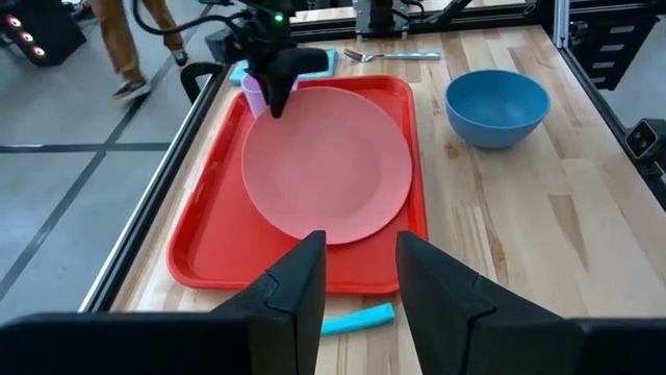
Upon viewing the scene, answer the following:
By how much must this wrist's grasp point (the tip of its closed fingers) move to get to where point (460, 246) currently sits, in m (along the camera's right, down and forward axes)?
(0.153, 0.054, 0.328)

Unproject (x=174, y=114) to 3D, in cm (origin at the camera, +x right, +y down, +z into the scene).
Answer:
(-105.9, -50.3, 221.0)

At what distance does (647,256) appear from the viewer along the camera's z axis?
40.0 cm

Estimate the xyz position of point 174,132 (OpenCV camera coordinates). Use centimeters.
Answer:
(-99.4, -35.6, 207.4)

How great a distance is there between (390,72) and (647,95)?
1.876 metres

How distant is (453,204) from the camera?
481 mm

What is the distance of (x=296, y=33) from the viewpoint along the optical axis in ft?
2.775

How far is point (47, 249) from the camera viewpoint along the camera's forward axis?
162.6 cm

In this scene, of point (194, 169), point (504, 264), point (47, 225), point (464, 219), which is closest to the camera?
point (504, 264)

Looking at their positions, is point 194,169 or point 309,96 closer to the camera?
point 309,96

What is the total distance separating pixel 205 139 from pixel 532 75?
25.25 inches

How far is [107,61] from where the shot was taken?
2835mm

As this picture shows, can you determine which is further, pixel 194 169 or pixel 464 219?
pixel 194 169

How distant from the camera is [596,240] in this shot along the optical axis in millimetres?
421

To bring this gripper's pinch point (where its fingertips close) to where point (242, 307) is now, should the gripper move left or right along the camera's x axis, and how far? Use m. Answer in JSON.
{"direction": "left", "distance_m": 0.027}

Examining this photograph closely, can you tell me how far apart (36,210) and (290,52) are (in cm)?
210.6

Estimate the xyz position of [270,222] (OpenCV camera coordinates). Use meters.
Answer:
(-0.091, 0.045, 0.474)

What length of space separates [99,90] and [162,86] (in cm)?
54.3

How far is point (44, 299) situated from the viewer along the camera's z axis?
144.9 cm

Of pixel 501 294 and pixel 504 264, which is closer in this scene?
pixel 501 294

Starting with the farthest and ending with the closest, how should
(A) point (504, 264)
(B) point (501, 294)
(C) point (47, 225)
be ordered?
1. (C) point (47, 225)
2. (A) point (504, 264)
3. (B) point (501, 294)

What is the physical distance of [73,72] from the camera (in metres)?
2.782

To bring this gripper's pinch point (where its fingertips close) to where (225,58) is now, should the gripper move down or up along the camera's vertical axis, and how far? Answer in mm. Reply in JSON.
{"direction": "up", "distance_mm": 190}

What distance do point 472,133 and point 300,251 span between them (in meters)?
0.479

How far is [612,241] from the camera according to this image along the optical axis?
1.370 ft

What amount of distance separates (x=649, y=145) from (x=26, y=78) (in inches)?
154.46

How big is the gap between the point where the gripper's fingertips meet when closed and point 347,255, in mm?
344
